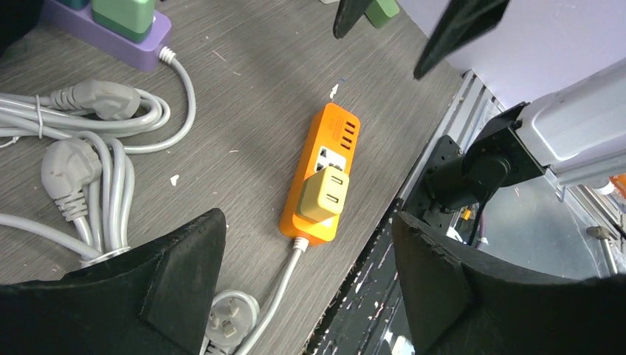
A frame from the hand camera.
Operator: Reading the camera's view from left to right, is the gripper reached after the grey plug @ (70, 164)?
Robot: yes
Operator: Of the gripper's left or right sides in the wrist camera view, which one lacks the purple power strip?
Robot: right
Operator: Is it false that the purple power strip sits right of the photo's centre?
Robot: yes
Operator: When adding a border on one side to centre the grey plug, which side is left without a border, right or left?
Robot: right
